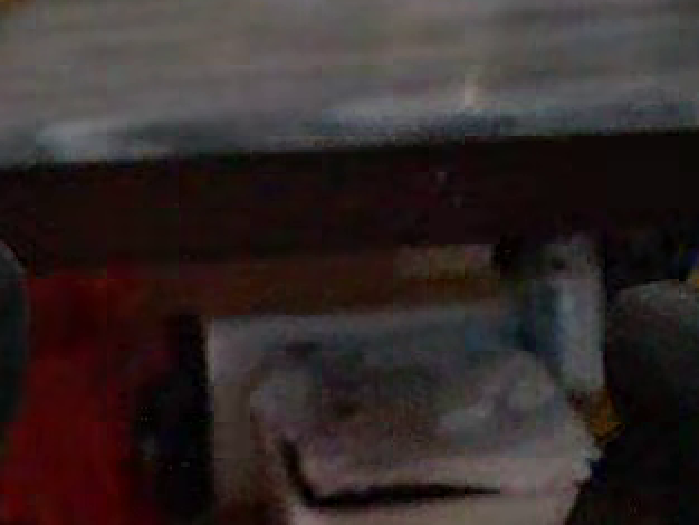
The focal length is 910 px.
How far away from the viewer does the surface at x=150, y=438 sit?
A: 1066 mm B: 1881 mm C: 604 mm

A

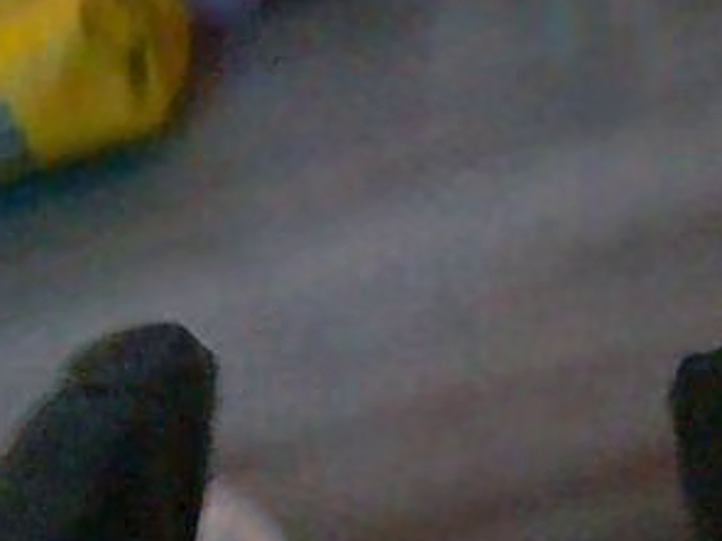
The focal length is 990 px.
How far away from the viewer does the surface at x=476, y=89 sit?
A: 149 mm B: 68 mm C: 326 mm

C

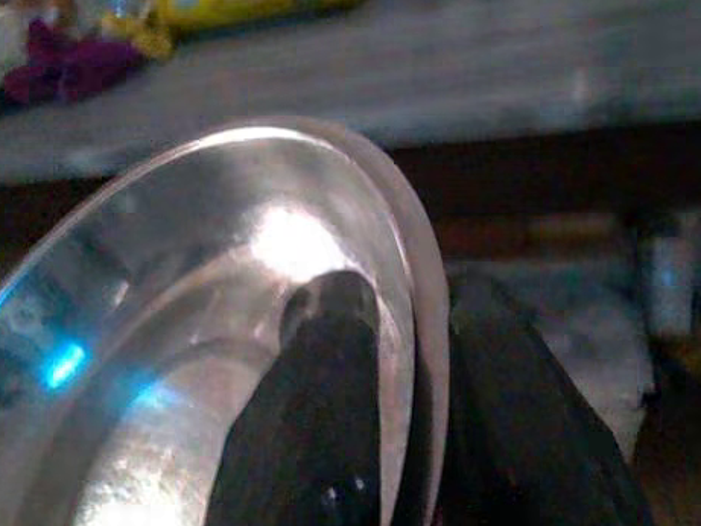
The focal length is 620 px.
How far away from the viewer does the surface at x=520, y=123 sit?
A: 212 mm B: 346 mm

B

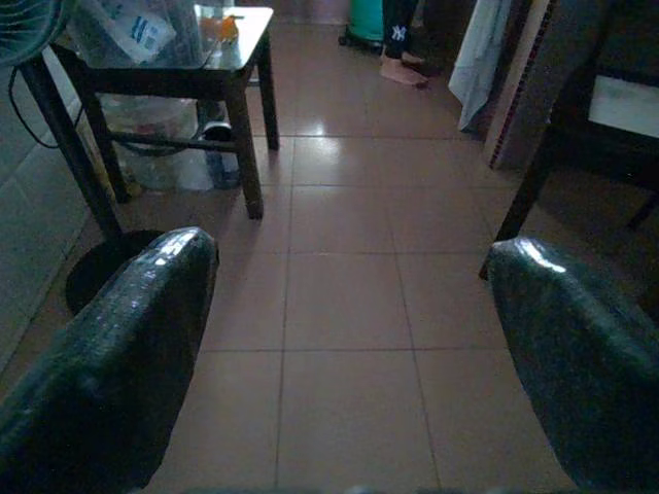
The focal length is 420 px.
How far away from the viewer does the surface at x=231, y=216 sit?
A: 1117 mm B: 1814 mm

A

